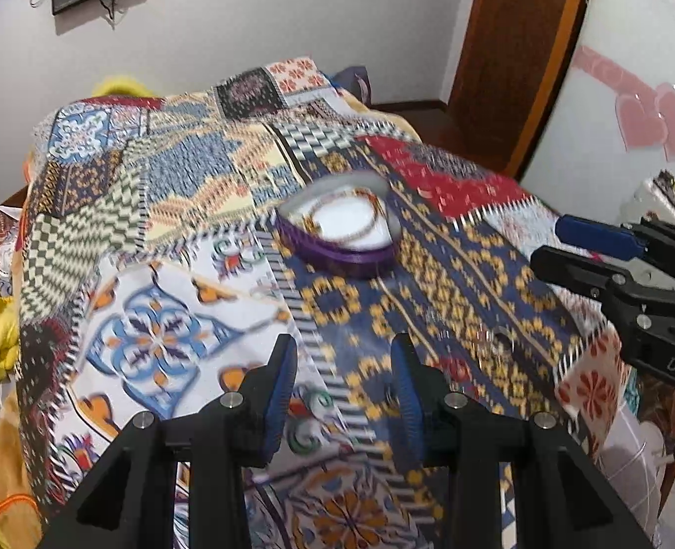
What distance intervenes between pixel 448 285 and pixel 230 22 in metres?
1.42

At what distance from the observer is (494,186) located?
31.0cm

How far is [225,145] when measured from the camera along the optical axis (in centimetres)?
32.5

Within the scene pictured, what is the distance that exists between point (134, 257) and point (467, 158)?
1824mm

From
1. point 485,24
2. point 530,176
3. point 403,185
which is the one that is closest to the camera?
point 403,185

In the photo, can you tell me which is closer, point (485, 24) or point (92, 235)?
point (92, 235)

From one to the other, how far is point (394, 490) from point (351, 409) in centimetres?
5.6

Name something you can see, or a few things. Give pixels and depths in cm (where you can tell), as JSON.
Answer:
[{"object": "patchwork bedspread", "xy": [156, 254], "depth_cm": 23.9}, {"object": "beaded necklace", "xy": [339, 205]}, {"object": "purple heart-shaped jewelry box", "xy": [342, 232], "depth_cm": 23.3}]

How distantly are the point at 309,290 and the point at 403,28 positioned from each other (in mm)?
1872

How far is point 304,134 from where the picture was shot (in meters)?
0.36

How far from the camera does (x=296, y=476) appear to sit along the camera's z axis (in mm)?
123

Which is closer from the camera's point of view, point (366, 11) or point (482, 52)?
point (366, 11)

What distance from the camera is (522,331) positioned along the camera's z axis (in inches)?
7.56

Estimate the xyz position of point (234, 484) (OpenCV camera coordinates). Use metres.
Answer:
(-0.022, 0.045, 0.050)

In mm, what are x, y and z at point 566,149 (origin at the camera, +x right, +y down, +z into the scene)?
(857, -467, 827)

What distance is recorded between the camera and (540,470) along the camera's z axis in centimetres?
4.7

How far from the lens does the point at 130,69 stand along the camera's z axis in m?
0.83

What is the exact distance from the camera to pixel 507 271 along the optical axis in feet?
0.72
